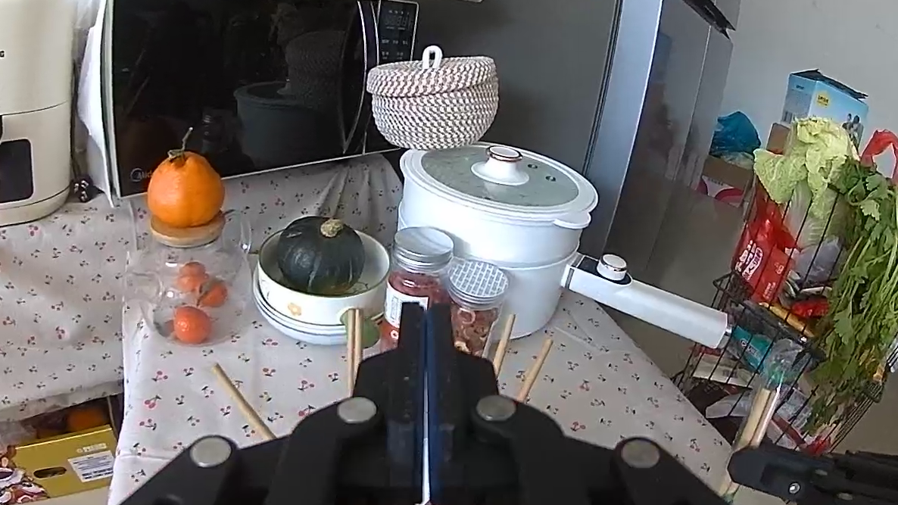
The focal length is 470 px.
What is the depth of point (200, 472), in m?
0.060
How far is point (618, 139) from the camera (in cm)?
67.8
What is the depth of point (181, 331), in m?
0.432
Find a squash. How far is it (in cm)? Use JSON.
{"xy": [321, 254], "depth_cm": 48.2}
